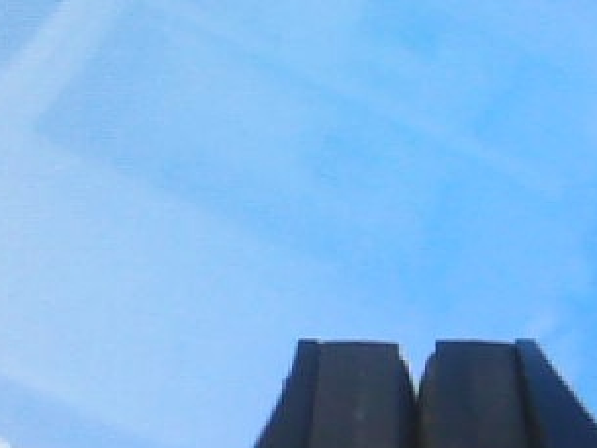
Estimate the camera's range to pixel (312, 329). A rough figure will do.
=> 0.29 m from the camera.
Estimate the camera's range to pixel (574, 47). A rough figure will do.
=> 0.29 m from the camera.
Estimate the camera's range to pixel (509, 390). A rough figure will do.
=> 0.10 m from the camera.
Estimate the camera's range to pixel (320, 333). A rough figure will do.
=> 0.29 m from the camera.
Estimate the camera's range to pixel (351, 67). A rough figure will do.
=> 0.30 m from the camera.
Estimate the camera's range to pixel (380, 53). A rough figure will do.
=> 0.30 m from the camera.
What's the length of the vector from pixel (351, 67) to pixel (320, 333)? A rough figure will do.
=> Close to 0.08 m.
